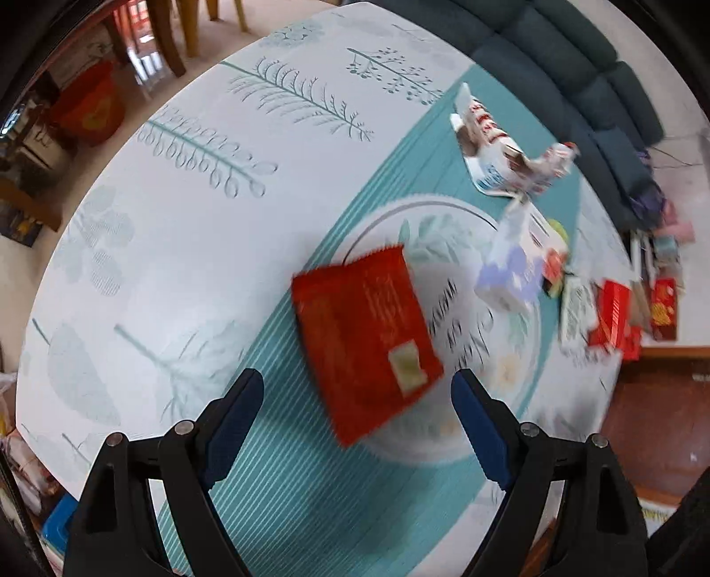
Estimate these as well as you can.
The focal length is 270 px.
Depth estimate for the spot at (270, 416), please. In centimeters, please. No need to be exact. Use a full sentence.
The spot at (270, 416) appears at a camera distance of 14 centimeters.

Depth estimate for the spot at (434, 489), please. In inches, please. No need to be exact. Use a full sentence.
Seen from the camera, the spot at (434, 489) lies at a depth of 6 inches.

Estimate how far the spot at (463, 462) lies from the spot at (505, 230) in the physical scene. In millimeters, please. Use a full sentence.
Between the spot at (505, 230) and the spot at (463, 462), the distance is 183 millimeters.

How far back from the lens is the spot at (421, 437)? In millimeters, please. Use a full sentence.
In camera coordinates, the spot at (421, 437) has a depth of 163 millimeters.

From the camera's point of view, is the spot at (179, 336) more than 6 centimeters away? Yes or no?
Yes

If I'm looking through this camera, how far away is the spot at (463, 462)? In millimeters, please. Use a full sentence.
Seen from the camera, the spot at (463, 462) lies at a depth of 170 millimeters.

